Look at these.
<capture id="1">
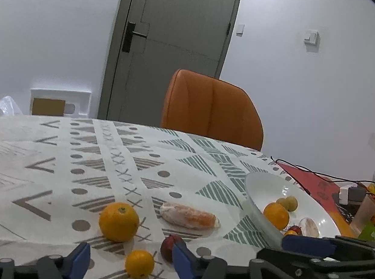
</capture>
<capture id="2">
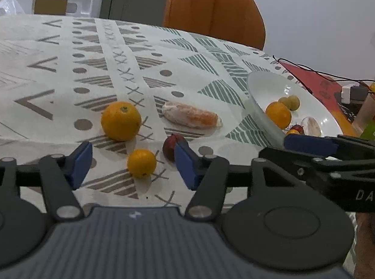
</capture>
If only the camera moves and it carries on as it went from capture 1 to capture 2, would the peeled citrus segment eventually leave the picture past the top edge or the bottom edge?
The top edge.

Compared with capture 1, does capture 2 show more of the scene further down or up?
Down.

